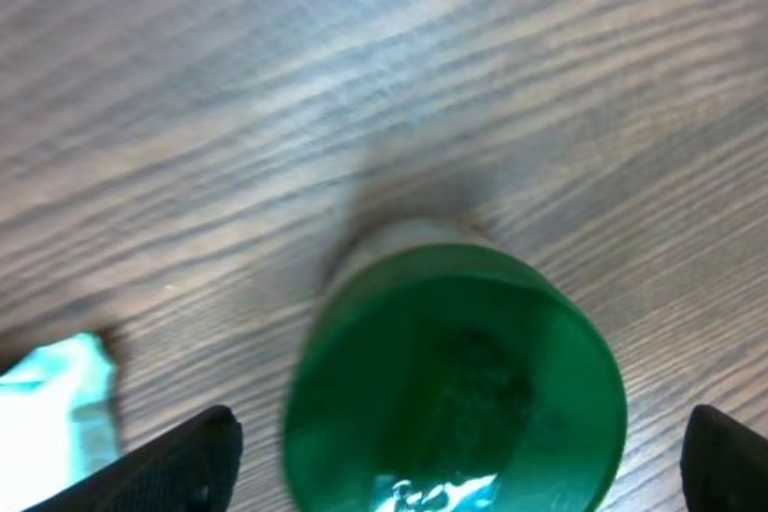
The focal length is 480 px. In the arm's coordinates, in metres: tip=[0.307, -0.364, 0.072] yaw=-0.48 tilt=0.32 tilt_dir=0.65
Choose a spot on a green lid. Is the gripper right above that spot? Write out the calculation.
Green lid: pixel (457, 411)
Going straight down, the gripper lands at: (449, 434)
Offset right in the picture ~ 0.001 m
Offset up in the picture ~ 0.009 m
Picture right, in the arm's axes = (cos(yaw), sin(yaw)) = (cos(-0.48), sin(-0.48)) = (0.887, -0.462)
Picture up, in the arm's axes = (-sin(yaw), cos(yaw)) = (0.462, 0.887)
Move = offset right * picture right + offset up * picture up = 0.001 * (0.887, -0.462) + 0.009 * (0.462, 0.887) = (0.005, 0.008) m
Goal = tip + move = (0.307, -0.364) + (0.005, 0.008) = (0.312, -0.356) m
Distance to move = sqrt(0.005**2 + 0.008**2) = 0.009 m
Lined up (within 0.02 m)? 0.009 < 0.02, so yes
